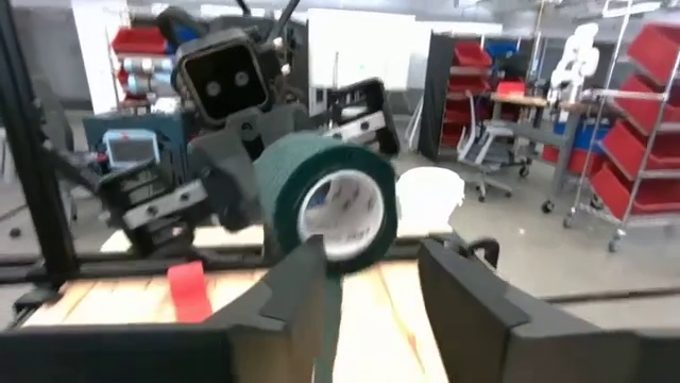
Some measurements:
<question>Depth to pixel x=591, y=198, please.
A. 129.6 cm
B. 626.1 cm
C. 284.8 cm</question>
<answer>C.</answer>
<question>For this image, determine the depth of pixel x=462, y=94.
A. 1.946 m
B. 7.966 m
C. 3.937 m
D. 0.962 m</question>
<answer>C.</answer>
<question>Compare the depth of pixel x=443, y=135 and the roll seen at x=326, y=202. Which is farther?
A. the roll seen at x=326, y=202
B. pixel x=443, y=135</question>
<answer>B.</answer>
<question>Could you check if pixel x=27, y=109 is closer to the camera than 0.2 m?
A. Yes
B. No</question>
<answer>B.</answer>
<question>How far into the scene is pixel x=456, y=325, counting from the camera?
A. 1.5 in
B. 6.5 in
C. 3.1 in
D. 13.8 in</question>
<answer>C.</answer>
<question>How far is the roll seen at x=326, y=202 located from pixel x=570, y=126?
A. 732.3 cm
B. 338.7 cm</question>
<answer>B.</answer>
